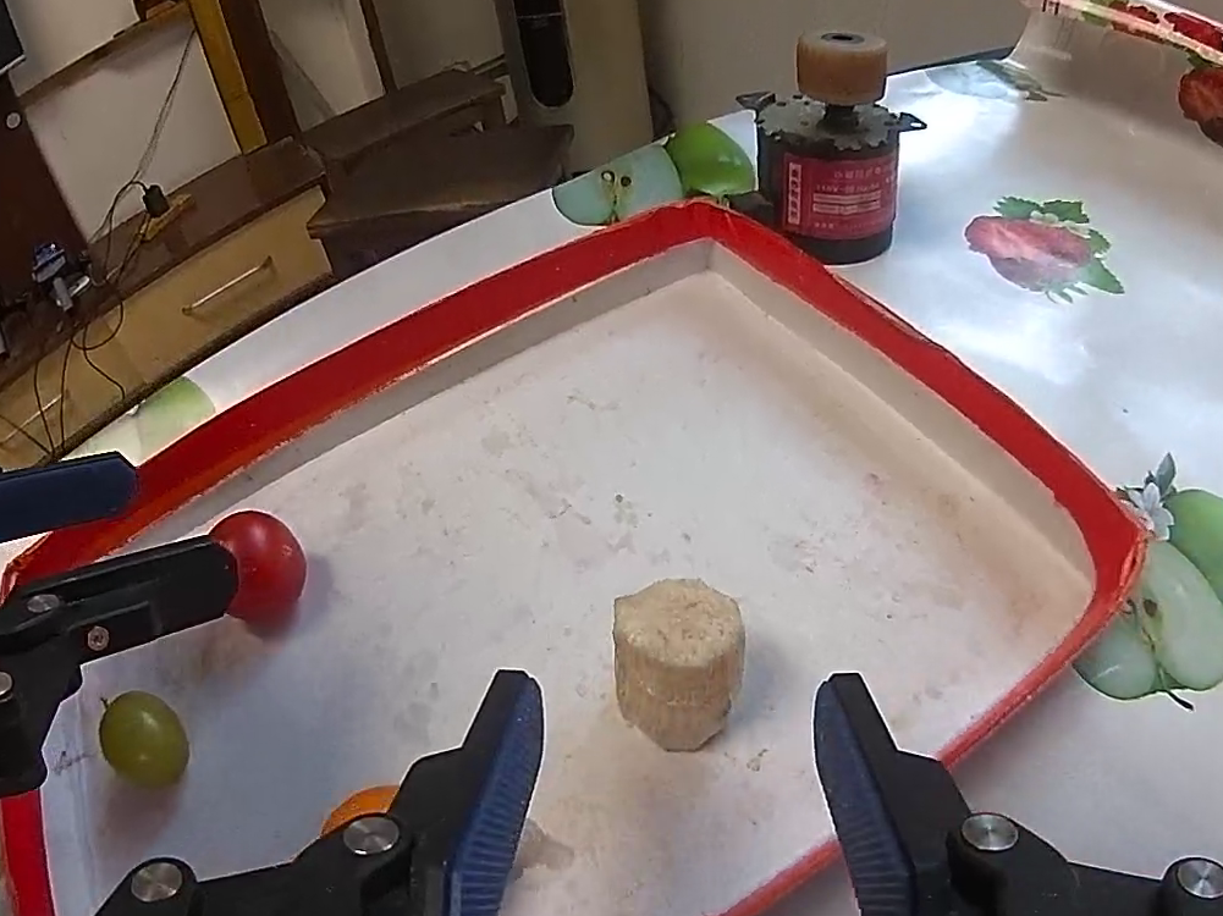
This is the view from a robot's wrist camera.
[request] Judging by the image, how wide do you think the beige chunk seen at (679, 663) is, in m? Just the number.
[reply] 0.027
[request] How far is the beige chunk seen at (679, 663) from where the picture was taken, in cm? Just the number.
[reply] 14.6
